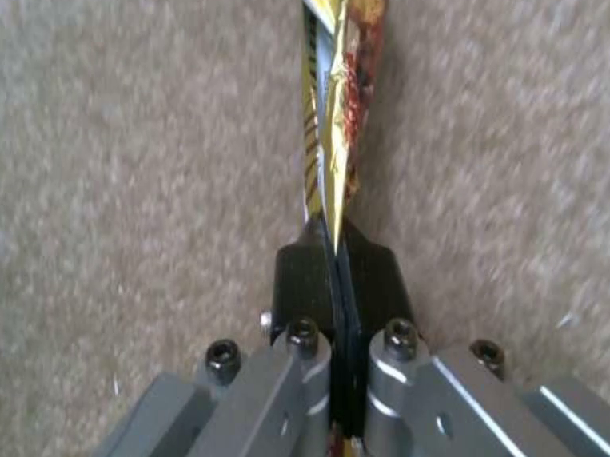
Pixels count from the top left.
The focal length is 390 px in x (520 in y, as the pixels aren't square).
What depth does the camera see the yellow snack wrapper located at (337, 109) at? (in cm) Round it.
11 cm
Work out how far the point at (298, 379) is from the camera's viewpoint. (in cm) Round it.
8 cm
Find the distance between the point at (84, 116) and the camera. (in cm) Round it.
16 cm
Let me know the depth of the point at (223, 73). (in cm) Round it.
16 cm
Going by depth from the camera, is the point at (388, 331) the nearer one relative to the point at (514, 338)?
Yes
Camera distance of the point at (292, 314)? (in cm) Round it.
10 cm
